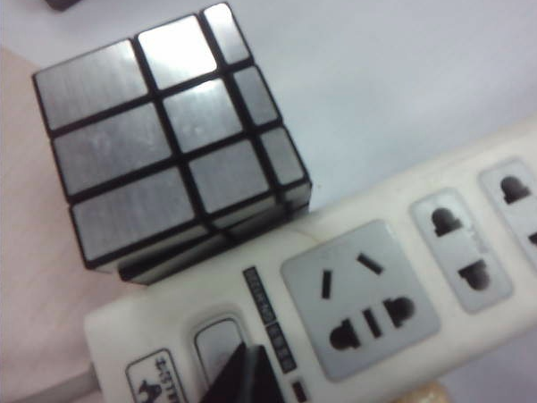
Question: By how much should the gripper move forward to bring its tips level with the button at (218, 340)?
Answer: 0.011 meters

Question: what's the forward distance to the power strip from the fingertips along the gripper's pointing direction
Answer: 0.021 meters

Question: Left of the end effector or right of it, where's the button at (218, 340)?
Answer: left

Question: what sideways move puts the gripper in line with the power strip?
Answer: 0.037 meters to the right

